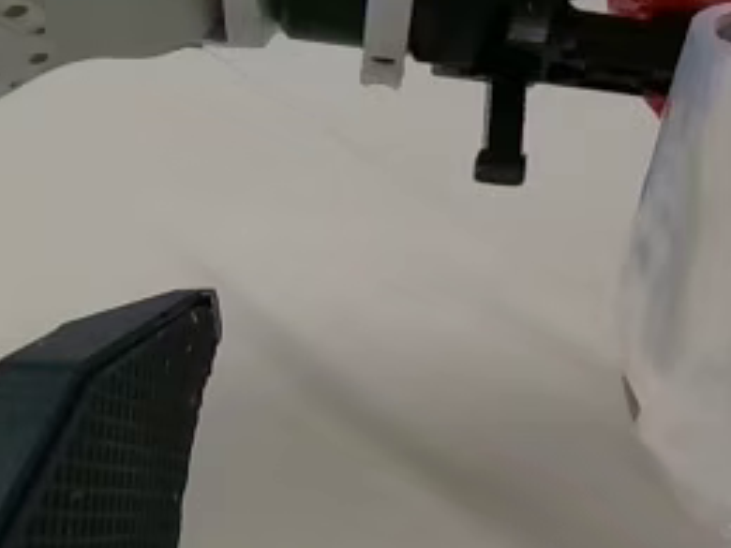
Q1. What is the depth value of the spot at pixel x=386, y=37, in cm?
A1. 25 cm

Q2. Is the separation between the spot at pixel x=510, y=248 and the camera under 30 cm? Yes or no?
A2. no

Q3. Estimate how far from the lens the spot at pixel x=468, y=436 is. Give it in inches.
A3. 14 in

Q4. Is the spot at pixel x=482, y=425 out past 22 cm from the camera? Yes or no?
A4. yes

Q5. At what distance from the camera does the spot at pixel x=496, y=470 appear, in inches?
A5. 14 in

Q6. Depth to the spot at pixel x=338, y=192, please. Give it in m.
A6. 0.53 m

